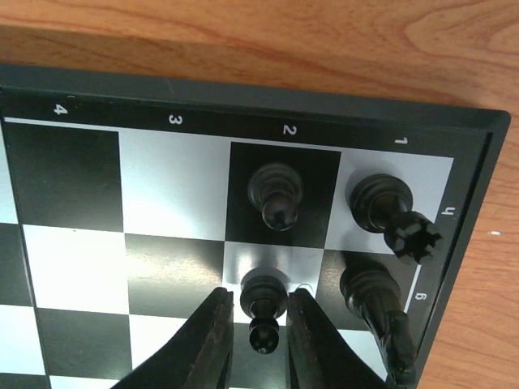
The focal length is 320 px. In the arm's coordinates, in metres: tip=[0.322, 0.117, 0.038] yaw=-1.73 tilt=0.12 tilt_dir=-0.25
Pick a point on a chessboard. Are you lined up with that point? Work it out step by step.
Chessboard: pixel (128, 218)
Spot straight below the gripper: (263, 306)
Error right in the picture ≈ -0.041 m
Error up in the picture ≈ 0.024 m
Picture right, in the arm's axes = (cos(yaw), sin(yaw)) = (cos(-1.73), sin(-1.73)) = (-0.159, -0.987)
Picture up, in the arm's axes = (-sin(yaw), cos(yaw)) = (0.987, -0.159)
Move = error right × picture right + error up × picture up = -0.041 × (-0.159, -0.987) + 0.024 × (0.987, -0.159) = (0.030, 0.037) m
New position = tip + move = (0.322, 0.117) + (0.030, 0.037) = (0.352, 0.154) m
Length of the move = √(0.030² + 0.037²) = 0.048 m
Lined up (within 0.02 m)? 0.048 ≥ 0.02, so no
